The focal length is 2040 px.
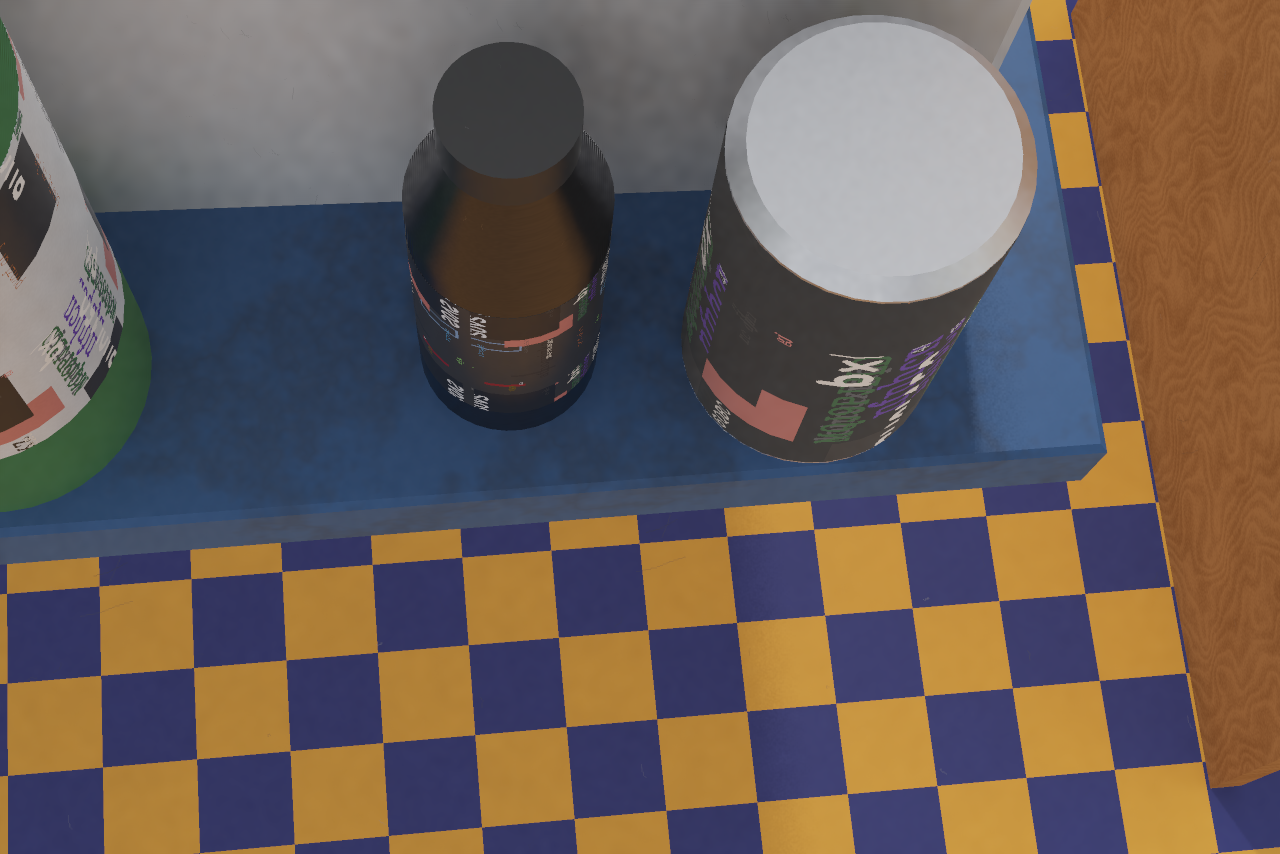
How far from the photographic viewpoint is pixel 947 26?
0.472 m

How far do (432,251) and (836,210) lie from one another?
8.6 centimetres

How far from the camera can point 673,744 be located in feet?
4.146

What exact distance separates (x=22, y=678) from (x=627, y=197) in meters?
0.826

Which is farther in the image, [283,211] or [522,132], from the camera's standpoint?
[283,211]

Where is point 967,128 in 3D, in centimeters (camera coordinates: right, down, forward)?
(6.8, -6.2, 42.5)

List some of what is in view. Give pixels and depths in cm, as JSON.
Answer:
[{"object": "can", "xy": [851, 232], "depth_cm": 41.6}]

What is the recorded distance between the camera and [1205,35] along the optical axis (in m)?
1.191

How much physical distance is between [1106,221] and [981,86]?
996 millimetres

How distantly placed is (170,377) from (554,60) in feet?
0.553

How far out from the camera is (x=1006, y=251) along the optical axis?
422 millimetres

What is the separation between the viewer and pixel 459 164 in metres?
0.401

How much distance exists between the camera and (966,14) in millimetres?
467

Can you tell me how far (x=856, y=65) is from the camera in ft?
1.404

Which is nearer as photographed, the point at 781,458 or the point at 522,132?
the point at 522,132

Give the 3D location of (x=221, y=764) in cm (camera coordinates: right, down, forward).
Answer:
(-25.5, 20.6, 124.3)

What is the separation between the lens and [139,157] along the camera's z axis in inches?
20.03
